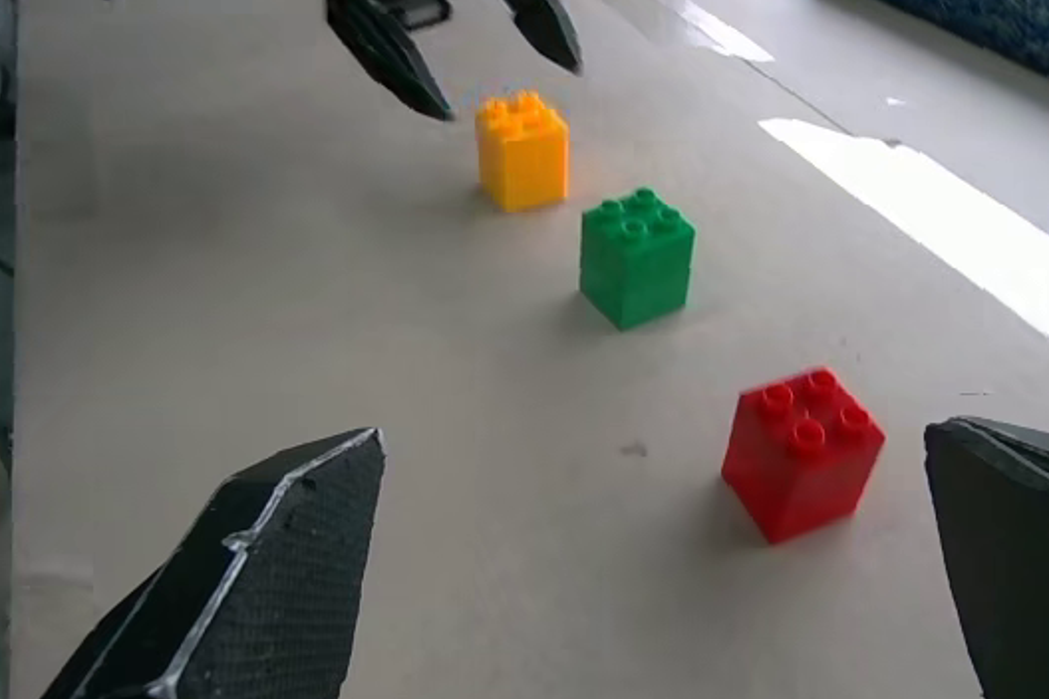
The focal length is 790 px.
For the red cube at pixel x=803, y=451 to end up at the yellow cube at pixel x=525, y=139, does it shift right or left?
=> left
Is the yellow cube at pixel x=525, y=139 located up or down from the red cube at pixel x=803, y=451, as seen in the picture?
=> up
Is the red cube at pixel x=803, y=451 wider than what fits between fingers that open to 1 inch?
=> Yes.
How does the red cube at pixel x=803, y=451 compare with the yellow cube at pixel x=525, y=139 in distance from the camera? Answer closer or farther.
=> closer
